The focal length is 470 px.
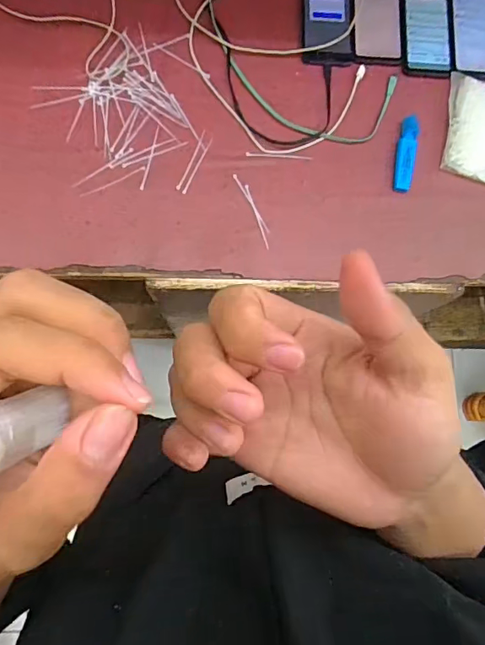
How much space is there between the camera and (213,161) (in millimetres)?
656

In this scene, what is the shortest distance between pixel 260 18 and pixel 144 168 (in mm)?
292

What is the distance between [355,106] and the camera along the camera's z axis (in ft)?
2.228

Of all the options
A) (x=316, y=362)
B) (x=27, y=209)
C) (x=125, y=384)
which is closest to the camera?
(x=125, y=384)

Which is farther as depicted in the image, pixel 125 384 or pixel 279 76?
pixel 279 76

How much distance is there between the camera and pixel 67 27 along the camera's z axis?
0.683 meters

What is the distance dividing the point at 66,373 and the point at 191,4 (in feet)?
2.433

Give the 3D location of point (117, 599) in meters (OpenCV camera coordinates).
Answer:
(-0.075, 0.166, 0.287)

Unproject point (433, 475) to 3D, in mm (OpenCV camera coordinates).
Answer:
(76, 61, 187)

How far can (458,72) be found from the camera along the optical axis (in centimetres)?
68.7

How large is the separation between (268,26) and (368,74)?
165mm

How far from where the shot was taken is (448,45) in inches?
27.60

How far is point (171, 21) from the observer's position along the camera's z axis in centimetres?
68.8

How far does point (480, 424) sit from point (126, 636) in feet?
4.254

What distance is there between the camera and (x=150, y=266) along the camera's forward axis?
636mm

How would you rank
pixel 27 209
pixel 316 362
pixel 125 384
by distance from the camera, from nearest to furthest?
pixel 125 384 < pixel 316 362 < pixel 27 209

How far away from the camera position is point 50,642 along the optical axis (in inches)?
10.79

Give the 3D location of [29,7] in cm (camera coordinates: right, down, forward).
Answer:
(-31.0, -45.8, 68.4)

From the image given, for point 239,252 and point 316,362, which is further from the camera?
point 239,252

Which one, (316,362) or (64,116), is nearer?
(316,362)

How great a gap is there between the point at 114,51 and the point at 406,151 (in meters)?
0.444

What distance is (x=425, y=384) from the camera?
0.170m

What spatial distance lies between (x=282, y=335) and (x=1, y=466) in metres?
0.094
